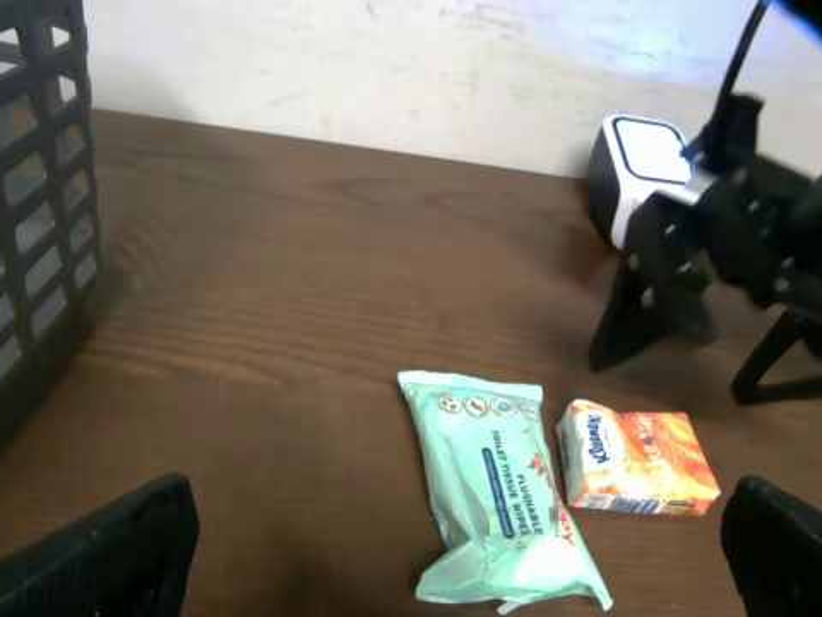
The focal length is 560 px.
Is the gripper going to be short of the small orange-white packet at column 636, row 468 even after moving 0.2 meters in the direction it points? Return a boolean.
False
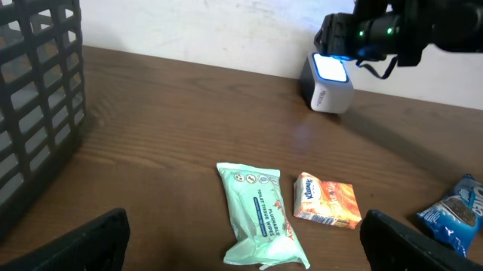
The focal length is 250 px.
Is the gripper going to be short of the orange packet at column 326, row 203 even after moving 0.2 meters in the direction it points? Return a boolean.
False
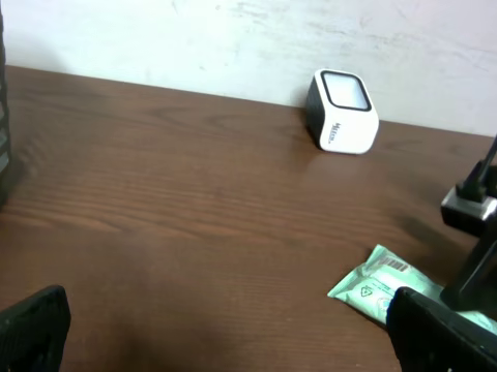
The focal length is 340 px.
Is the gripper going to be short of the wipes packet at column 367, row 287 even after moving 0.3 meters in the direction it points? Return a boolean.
False
